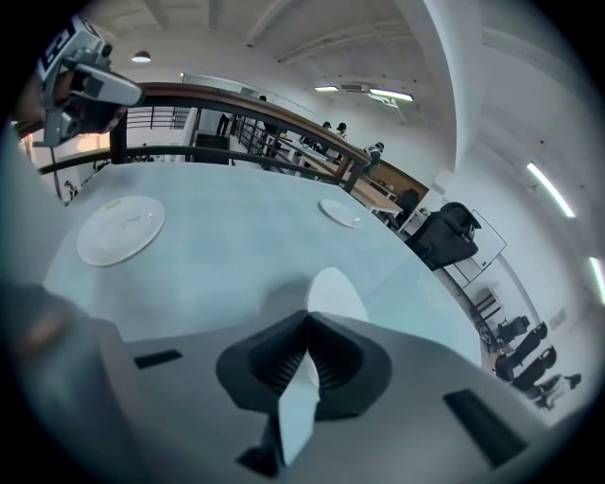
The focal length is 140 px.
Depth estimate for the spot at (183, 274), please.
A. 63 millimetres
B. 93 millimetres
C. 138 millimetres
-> C
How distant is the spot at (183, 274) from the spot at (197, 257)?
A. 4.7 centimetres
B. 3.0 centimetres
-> B
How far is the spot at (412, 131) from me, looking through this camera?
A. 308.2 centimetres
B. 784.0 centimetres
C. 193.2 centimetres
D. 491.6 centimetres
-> A
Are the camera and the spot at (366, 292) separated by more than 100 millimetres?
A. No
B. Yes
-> B
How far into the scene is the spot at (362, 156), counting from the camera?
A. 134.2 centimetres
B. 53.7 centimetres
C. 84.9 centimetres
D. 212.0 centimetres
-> C
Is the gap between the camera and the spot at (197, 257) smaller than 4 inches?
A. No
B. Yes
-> A
